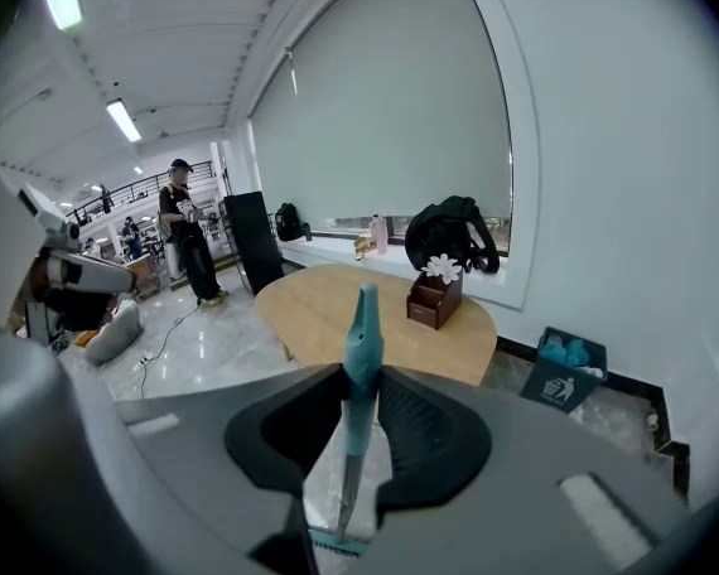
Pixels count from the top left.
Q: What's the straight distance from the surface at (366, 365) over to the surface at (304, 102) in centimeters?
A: 221.1
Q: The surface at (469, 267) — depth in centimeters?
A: 83.9
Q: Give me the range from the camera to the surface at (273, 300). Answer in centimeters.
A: 79.0
